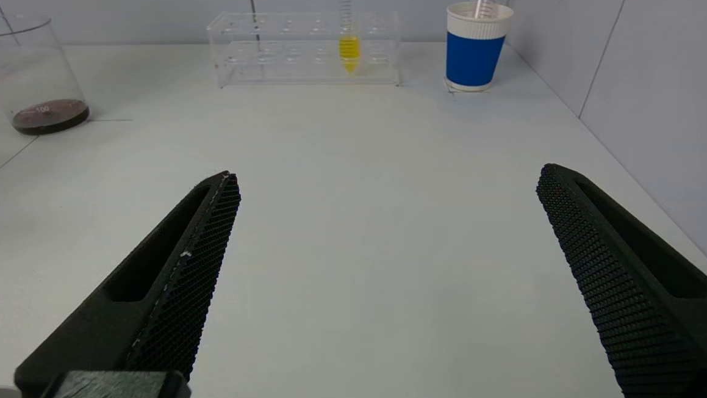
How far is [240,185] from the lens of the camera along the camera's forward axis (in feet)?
1.150

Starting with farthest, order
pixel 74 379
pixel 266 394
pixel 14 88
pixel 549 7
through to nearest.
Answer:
1. pixel 549 7
2. pixel 14 88
3. pixel 266 394
4. pixel 74 379

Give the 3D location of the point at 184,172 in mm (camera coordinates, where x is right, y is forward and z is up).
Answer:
(-157, 370, 25)

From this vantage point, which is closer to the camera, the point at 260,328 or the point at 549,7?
the point at 260,328

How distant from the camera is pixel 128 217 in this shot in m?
0.322

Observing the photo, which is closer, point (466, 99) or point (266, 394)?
point (266, 394)

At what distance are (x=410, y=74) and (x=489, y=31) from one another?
5.03 inches

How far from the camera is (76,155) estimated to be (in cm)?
39.5

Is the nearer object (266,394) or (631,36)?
(266,394)

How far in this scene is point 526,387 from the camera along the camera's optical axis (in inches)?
8.34

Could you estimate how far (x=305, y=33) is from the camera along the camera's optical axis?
2.121ft

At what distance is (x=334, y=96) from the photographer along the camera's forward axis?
0.494 m

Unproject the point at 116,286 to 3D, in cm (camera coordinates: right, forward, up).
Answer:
(-4.8, 8.0, -1.8)

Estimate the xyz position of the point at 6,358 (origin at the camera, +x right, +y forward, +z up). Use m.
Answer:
(-0.198, 0.228, -0.091)

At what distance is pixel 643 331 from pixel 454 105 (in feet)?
1.381

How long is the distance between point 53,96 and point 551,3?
1.940 feet

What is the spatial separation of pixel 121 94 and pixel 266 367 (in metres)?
0.436

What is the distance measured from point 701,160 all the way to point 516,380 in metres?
0.224

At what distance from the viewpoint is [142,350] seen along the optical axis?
6.9cm

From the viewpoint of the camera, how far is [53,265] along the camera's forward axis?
11.16 inches

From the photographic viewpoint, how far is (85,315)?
74 millimetres

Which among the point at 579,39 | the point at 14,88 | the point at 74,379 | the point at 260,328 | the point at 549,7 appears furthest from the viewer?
the point at 549,7

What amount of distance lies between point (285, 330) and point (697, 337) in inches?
8.21
